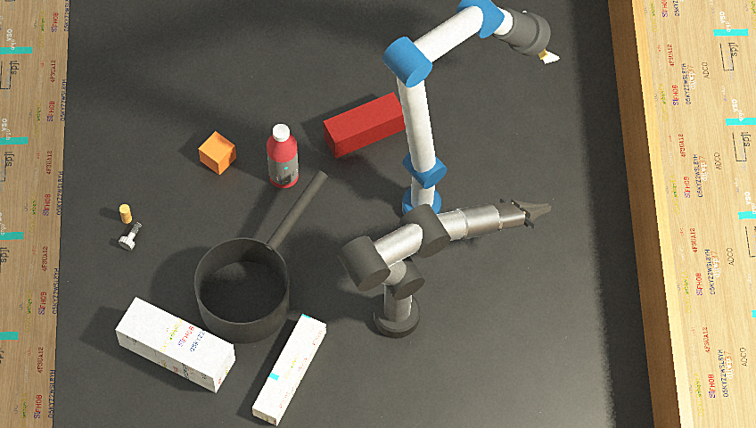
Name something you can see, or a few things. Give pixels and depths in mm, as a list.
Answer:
- bolt (127,240): 3473 mm
- block (217,152): 3533 mm

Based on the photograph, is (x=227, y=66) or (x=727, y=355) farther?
(x=727, y=355)

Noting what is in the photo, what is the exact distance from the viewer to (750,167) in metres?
4.597

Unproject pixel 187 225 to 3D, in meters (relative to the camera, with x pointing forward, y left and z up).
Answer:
(3.519, 0.354, -0.021)

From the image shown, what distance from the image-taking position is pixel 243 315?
11.273 feet

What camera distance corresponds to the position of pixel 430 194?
3452 mm

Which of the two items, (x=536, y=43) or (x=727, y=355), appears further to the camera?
(x=727, y=355)

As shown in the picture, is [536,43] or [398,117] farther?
[398,117]

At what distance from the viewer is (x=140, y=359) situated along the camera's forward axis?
11.151 feet

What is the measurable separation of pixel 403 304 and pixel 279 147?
0.372 m

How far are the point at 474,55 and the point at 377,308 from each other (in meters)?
0.586

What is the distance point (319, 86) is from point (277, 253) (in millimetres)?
418

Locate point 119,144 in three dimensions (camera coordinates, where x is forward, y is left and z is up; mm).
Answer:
(3593, 490, 133)

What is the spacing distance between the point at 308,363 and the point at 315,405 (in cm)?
7.8

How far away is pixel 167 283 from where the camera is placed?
11.370 ft

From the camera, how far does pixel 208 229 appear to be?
3516 mm

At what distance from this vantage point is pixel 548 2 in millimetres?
3749

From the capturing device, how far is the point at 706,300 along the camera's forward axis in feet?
14.558
